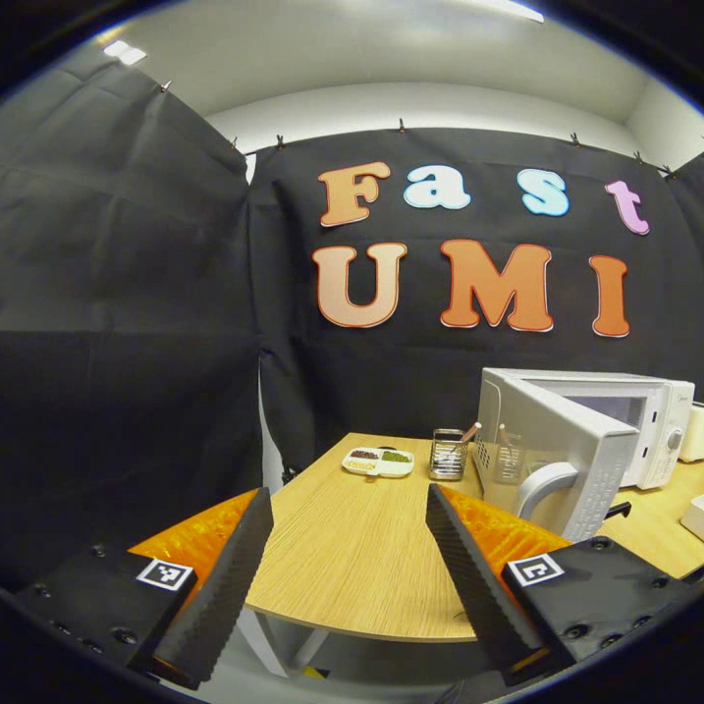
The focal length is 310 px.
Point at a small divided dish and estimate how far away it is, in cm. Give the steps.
Pixel: (380, 460)
Edge pixels: (342, 458), (414, 464)
Span in the image = sqrt((414 - 342)^2 + (464 - 458)^2) = 72 px
True span ≈ 16.6 cm
Depth = focal length * true span / span in the image = 310 * 16.6 / 72 = 71.5 cm
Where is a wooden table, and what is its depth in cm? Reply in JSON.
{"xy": [342, 560], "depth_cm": 32.8}
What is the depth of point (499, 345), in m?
0.883
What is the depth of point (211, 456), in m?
0.875
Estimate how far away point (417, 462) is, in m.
0.713
